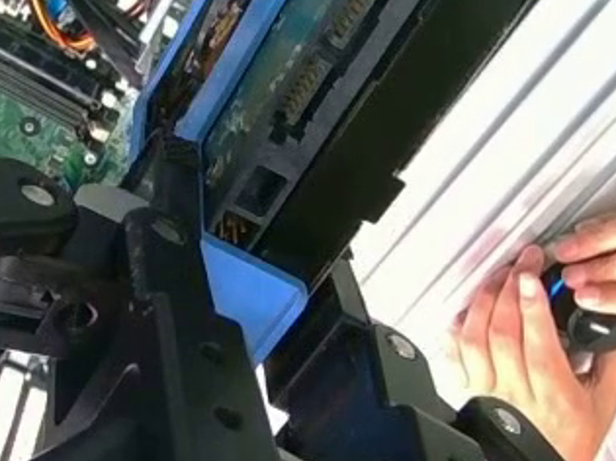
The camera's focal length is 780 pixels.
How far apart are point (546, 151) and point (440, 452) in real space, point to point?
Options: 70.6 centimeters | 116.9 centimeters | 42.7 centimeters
42.7 centimeters
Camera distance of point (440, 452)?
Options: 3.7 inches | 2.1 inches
3.7 inches
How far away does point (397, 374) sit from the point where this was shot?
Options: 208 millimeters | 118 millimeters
118 millimeters
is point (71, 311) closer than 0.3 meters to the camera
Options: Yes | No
Yes
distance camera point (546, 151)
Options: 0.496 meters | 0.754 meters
0.496 meters
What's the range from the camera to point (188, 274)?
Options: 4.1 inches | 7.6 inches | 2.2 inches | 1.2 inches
4.1 inches
